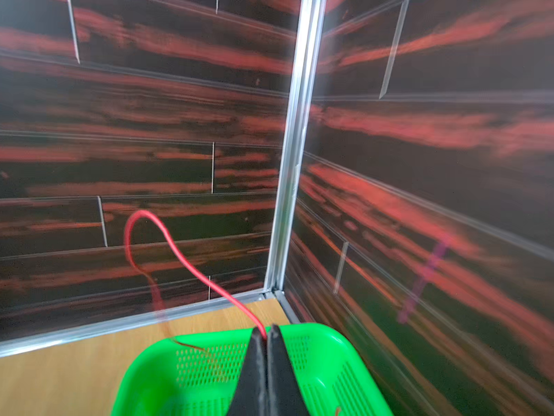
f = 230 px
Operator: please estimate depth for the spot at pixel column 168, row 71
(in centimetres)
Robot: Maybe 43.1 centimetres.
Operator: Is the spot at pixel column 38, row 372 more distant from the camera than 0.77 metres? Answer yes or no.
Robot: no
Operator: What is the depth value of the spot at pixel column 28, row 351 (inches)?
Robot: Estimated at 16.6 inches.
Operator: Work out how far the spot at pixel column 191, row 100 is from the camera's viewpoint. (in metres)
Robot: The depth is 0.467 metres.
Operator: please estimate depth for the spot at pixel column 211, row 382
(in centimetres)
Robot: Close to 41.5 centimetres.
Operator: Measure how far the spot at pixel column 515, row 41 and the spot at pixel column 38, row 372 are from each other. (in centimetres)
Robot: I get 79.2 centimetres.
